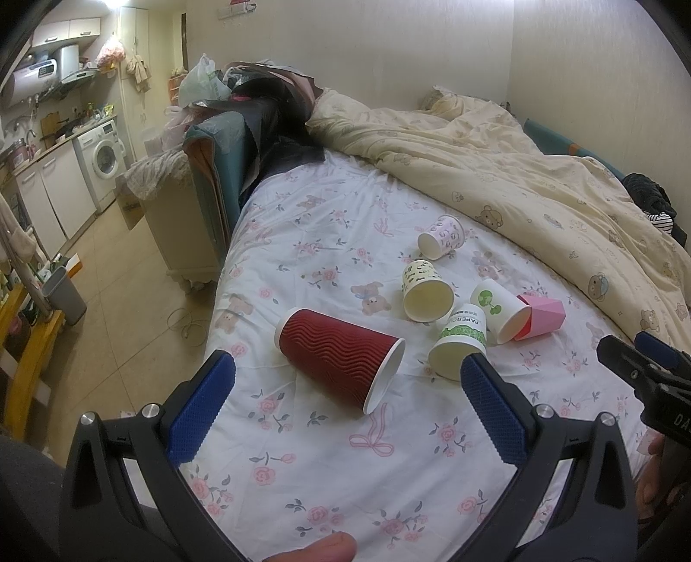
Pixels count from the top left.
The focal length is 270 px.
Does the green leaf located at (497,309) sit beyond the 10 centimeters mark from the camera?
yep
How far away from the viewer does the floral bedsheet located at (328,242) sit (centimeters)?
46.8 centimeters
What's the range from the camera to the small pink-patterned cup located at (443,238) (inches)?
17.1 inches
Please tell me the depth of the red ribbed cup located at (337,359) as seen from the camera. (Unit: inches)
9.5 inches
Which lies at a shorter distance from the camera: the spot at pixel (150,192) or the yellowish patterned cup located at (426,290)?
the yellowish patterned cup located at (426,290)
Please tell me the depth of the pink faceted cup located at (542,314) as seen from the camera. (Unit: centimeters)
30.6 centimeters
